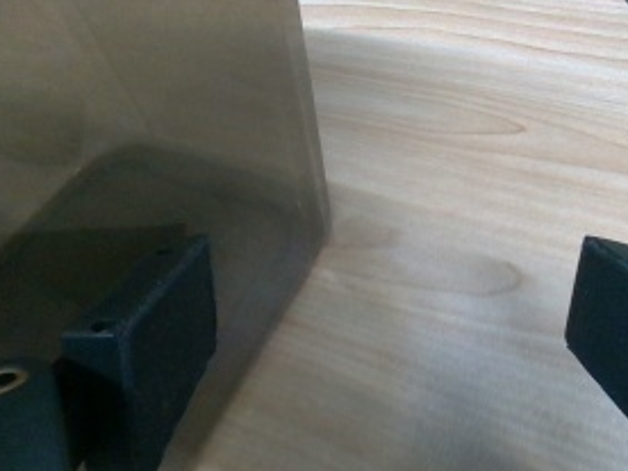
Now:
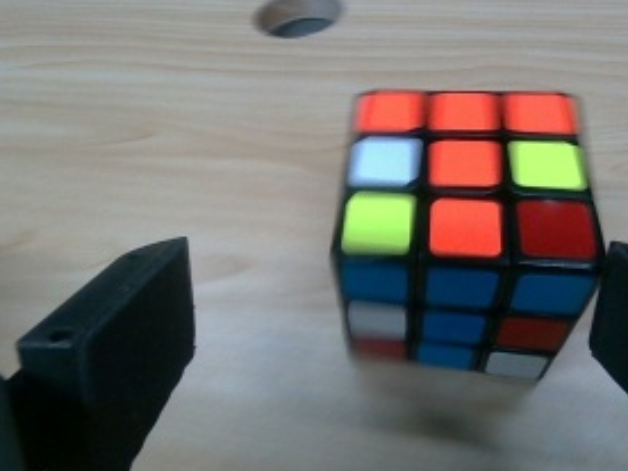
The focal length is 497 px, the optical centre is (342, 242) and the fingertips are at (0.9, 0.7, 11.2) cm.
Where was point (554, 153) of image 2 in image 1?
out of view
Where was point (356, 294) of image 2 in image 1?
out of view
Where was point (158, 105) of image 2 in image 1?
[525, 92]
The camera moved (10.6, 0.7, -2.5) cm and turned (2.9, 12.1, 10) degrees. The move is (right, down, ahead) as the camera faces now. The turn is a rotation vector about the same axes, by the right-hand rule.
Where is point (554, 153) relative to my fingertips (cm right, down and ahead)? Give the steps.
Same point in image 1: out of view, so can't triangulate
Depth ≈ 11.8 cm
Right of the camera = (x − centre x) × depth / focal length = (554 − 342) × 11.8 / 497 = 5.0 cm
Down from the camera = (y − centre y) × depth / focal length = (153 − 242) × 11.8 / 497 = -2.1 cm
From the fingertips = (right, down, depth) − fingertips = (5.0, -2.1, 11.8) − (0.9, 0.7, 11.2) = (4.1, -2.8, 0.6) cm
If I closed now, would that point be between the fingertips? no
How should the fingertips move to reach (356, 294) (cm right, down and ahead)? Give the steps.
Same point in image 1: out of view, so can't triangulate
Depth ≈ 12.0 cm
Right of the camera = (x − centre x) × depth / focal length = (356 − 342) × 12.0 / 497 = 0.3 cm
Down from the camera = (y − centre y) × depth / focal length = (294 − 242) × 12.0 / 497 = 1.3 cm
From the fingertips = (right, down, depth) − fingertips = (0.3, 1.3, 12.0) − (0.9, 0.7, 11.2) = (-0.6, 0.6, 0.8) cm
If I closed now, would that point be between the fingertips? maybe
